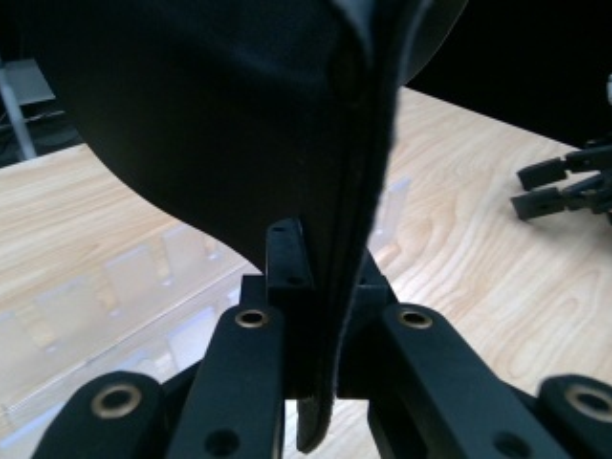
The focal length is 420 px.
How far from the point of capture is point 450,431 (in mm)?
53

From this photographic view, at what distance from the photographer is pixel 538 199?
1.590 ft

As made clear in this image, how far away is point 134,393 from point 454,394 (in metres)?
0.045

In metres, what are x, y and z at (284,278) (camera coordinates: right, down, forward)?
(-0.005, 0.010, 0.084)

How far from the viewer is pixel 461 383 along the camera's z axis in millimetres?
61

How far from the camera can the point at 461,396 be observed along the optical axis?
0.192 feet

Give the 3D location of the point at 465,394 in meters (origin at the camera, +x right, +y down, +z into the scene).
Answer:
(0.022, 0.023, 0.059)

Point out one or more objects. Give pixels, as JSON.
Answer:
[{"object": "sheet", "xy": [245, 115]}, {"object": "clear tray", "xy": [100, 306]}]

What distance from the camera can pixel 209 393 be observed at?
56 millimetres

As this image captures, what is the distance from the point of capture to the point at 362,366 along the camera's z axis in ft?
0.280

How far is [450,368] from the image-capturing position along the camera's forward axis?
0.211ft

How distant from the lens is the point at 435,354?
0.220 feet

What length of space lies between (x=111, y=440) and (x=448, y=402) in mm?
44
